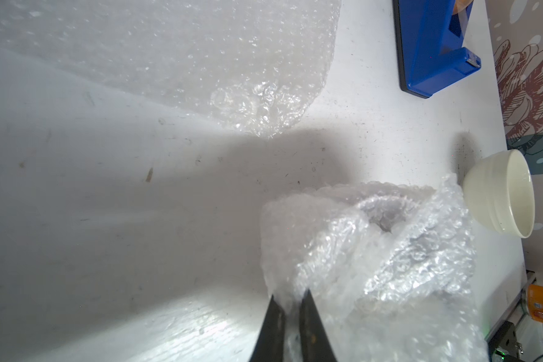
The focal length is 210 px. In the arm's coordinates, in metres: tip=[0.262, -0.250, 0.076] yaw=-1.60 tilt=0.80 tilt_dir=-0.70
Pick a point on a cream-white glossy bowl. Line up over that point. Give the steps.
Cream-white glossy bowl: at (498, 192)
Where the gripper would land: (245, 267)
Offset right in the image ≈ 0.316 m
Offset up in the image ≈ 0.056 m
Image right, in the arm's axes = (cos(yaw), sin(yaw)) = (cos(-1.60), sin(-1.60)) = (-0.029, -1.000)
Image up, in the arm's axes = (-sin(yaw), cos(yaw)) = (1.000, -0.029)
Move = offset right × image right + offset up × image up = 0.316 × (-0.029, -1.000) + 0.056 × (1.000, -0.029) = (0.047, -0.318) m
Target = tip + move = (0.262, -0.250) + (0.047, -0.318) = (0.309, -0.568) m
Distance to move = √(0.047² + (-0.318)²) = 0.321 m
Lined up before moving (within 0.02 m)? 0.321 ≥ 0.02, so no
